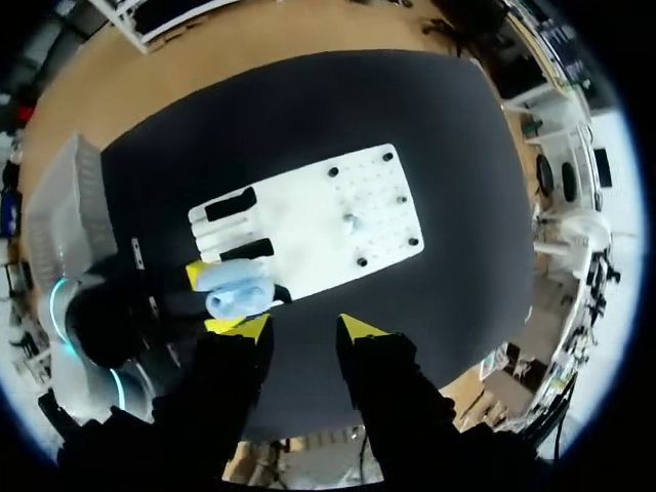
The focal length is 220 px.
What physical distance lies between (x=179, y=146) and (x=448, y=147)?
422mm

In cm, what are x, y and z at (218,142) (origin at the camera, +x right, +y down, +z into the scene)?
(-13.1, -13.3, 25.7)

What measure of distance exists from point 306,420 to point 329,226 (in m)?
0.363

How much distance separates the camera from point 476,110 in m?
0.289

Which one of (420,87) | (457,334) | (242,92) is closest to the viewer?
(242,92)

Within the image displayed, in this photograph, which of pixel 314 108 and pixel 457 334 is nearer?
pixel 314 108

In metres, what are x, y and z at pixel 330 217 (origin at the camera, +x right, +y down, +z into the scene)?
(0.021, -0.028, 0.274)

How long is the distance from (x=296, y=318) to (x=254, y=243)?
11.9cm

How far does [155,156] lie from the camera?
9.77 inches

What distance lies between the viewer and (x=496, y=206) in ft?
1.007

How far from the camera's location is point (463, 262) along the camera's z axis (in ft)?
1.004

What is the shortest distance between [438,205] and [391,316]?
18.4 cm

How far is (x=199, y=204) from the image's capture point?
261mm

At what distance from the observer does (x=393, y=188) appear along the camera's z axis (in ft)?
0.917

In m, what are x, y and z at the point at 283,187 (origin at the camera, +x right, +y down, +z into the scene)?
(-0.039, -0.066, 0.266)

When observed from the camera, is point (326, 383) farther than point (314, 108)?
Yes

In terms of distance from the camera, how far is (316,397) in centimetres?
30.1

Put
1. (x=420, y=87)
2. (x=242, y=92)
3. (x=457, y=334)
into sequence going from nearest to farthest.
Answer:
(x=242, y=92)
(x=420, y=87)
(x=457, y=334)

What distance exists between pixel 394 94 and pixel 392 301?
12.78 inches

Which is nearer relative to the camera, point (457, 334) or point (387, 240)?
point (387, 240)

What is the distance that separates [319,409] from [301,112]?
0.487 meters

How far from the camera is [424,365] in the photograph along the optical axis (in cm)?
31.8

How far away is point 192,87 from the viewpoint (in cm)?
24.3
